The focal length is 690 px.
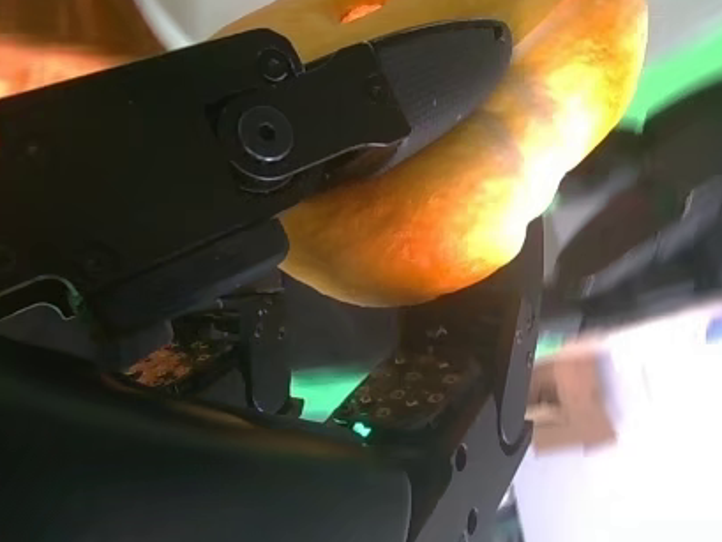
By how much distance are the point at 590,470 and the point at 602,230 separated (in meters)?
2.149

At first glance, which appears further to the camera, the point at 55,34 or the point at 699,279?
the point at 699,279

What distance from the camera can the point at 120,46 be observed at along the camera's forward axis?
0.690 feet

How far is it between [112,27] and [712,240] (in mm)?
219

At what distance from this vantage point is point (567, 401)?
2.128 m

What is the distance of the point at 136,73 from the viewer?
7.6 centimetres

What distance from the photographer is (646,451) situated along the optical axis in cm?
209.9

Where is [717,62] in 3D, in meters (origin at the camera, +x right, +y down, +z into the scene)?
(0.250, -0.147, 0.465)

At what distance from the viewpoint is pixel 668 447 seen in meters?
2.070

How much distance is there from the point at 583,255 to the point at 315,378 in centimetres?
81.4

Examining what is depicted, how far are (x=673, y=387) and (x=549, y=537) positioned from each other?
0.644 metres

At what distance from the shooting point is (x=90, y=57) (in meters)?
0.204

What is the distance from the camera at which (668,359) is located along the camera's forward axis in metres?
2.096

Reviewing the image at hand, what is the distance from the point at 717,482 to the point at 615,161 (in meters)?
2.119

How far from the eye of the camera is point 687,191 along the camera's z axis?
23.6 centimetres

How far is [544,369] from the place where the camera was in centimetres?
216.3

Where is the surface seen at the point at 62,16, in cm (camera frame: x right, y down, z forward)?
(-8.4, -7.2, 20.2)

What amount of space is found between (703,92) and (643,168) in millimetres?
50

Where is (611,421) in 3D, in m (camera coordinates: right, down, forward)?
(0.807, 0.484, 2.145)
